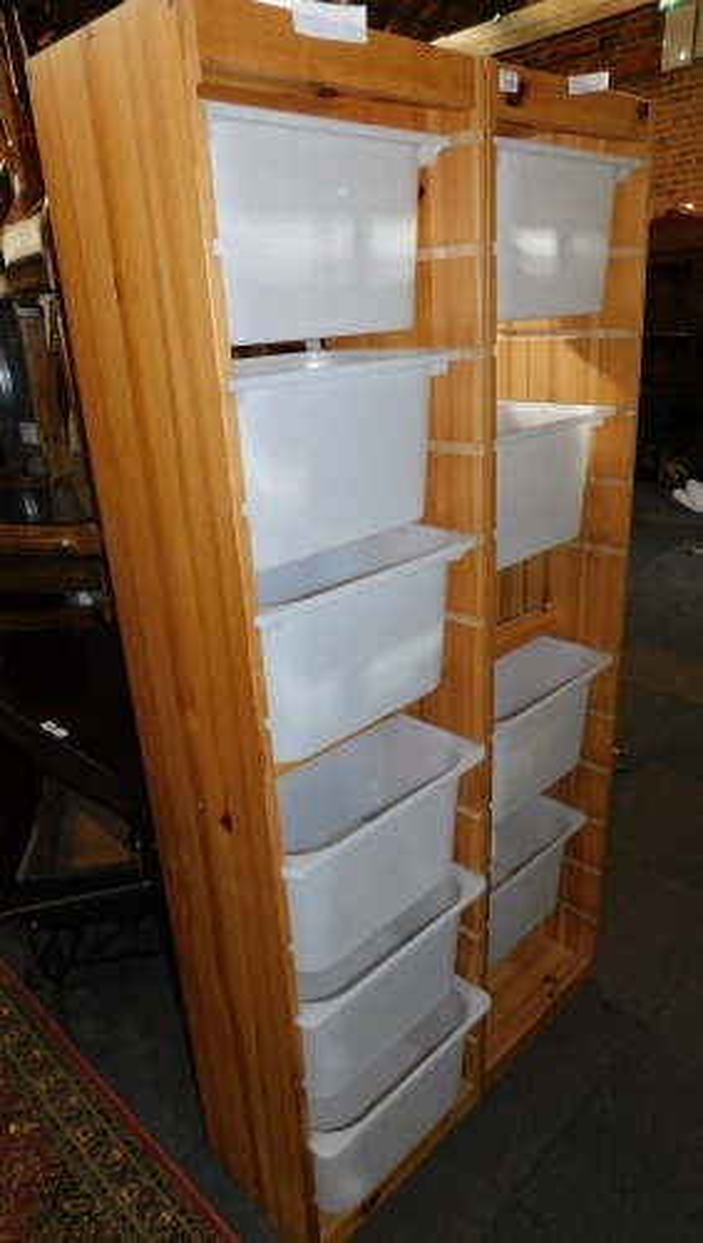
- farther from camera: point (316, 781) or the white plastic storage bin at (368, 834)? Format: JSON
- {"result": "point (316, 781)"}
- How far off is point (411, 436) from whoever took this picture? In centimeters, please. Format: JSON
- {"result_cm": 108}
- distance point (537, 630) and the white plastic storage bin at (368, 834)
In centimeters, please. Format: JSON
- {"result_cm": 55}
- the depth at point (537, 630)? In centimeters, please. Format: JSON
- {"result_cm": 158}
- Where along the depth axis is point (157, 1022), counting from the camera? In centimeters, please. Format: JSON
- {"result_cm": 170}
